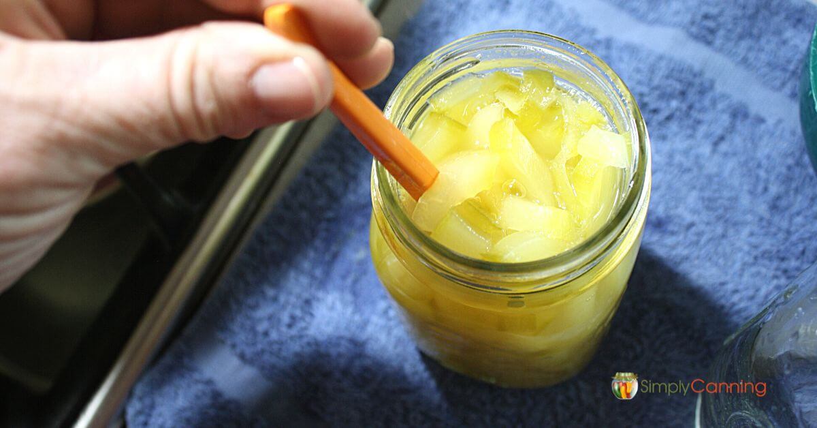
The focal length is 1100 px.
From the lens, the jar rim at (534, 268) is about 0.296 metres away.
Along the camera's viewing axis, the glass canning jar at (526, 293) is 0.310 metres out.
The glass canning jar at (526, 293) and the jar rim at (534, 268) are 0.016 metres apart.
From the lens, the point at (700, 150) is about 0.406 metres away.
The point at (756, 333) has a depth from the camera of 0.362 metres.
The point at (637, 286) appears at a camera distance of 0.393 metres.
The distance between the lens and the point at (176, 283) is 0.420 metres.
